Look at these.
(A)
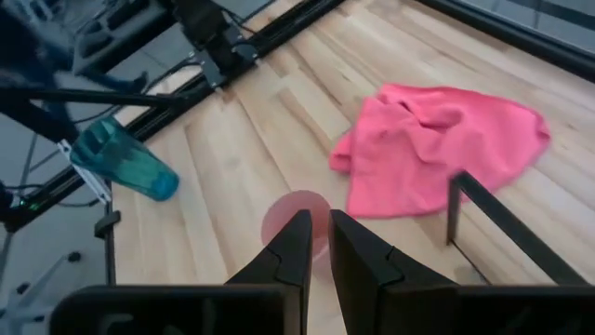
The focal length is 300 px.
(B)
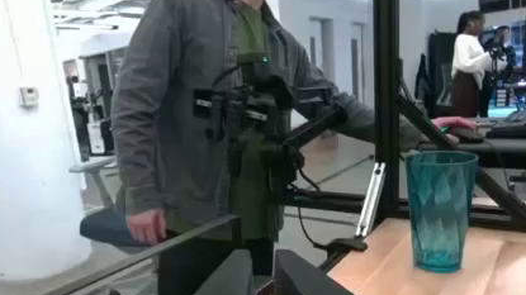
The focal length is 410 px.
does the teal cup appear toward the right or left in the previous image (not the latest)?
left
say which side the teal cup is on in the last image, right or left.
right
